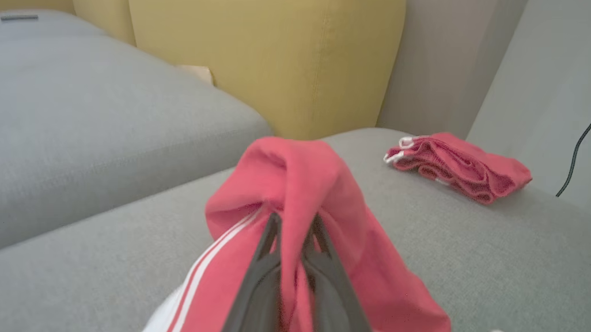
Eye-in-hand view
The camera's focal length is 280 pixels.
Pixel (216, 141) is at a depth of 55.6 cm.
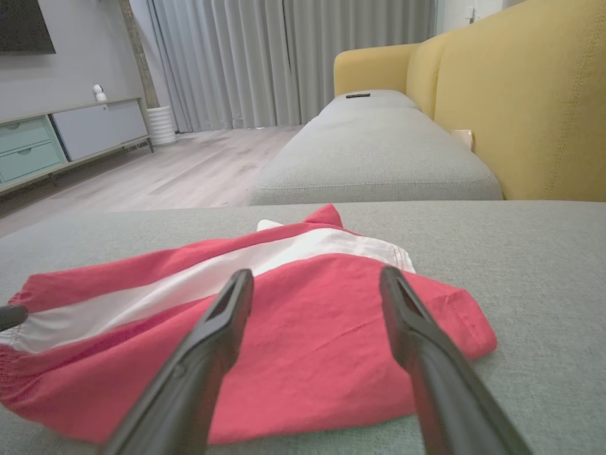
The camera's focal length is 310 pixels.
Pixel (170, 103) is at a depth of 402.8 cm.
